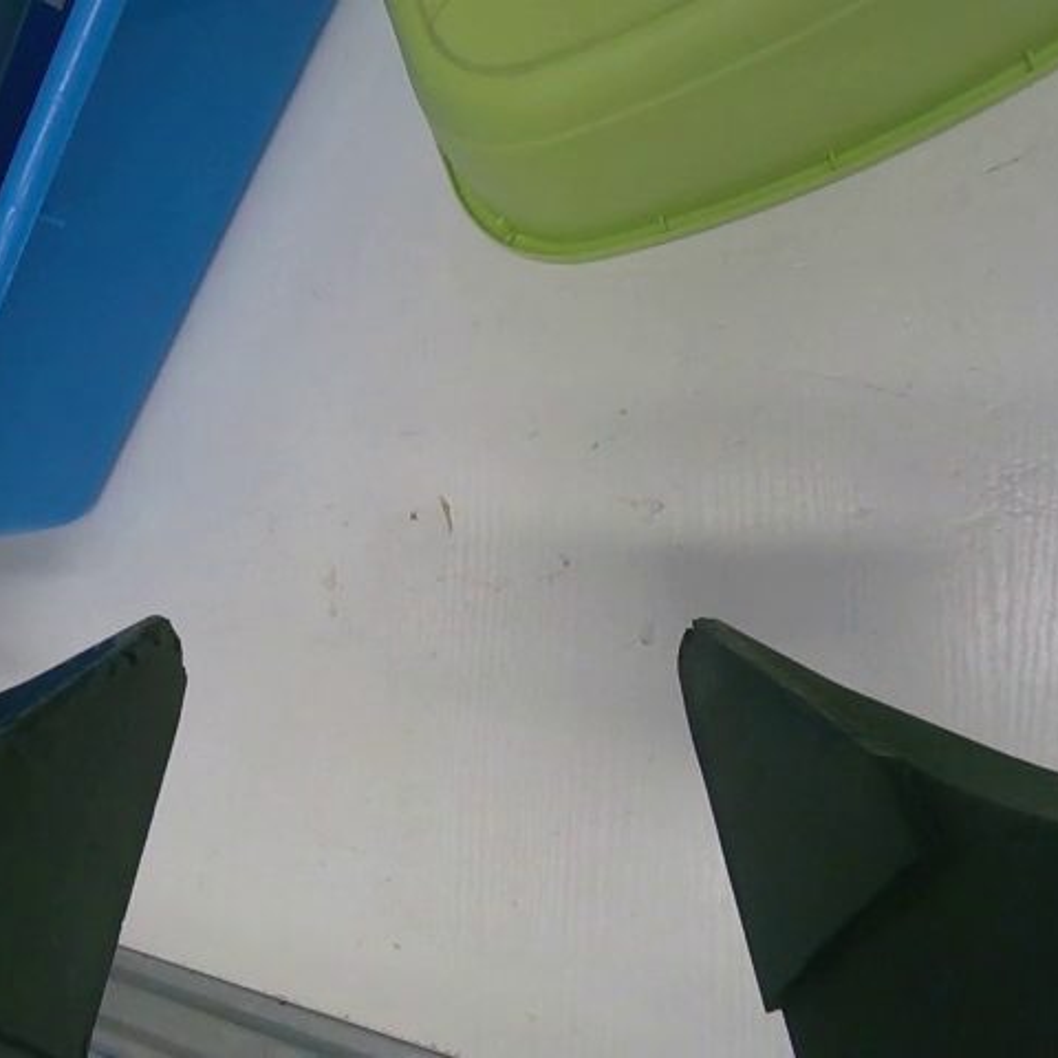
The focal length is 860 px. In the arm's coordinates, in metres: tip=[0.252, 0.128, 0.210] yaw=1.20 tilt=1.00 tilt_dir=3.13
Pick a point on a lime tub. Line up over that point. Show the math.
Lime tub: at (609, 126)
Going straight down, the gripper lands at: (682, 594)
Offset right in the picture ≈ -0.009 m
Offset up in the picture ≈ 0.150 m
Picture right, in the arm's axes = (cos(yaw), sin(yaw)) = (cos(1.20), sin(1.20)) = (0.362, 0.932)
Picture up, in the arm's axes = (-sin(yaw), cos(yaw)) = (-0.932, 0.362)
Move = offset right · picture right + offset up · picture up = -0.009 · (0.362, 0.932) + 0.150 · (-0.932, 0.362) = (-0.143, 0.046) m
New position = tip + move = (0.252, 0.128) + (-0.143, 0.046) = (0.109, 0.174) m
Distance to move = √((-0.143)² + 0.046²) = 0.150 m
Lined up before moving (within 0.02 m)? 0.150 ≥ 0.02, so no
